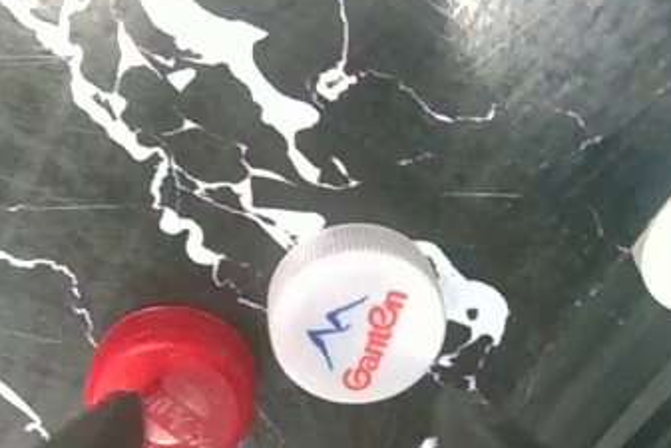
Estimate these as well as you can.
Query: Would a gripper moving from the red cap at pixel [174, 357] to the white cap at pixel [355, 307] need to go leftward in the frame?
Result: No
Query: Which way should a virtual pan shift the view, left or right, so that the red cap at pixel [174, 357] drifts toward the edge?
Result: Right
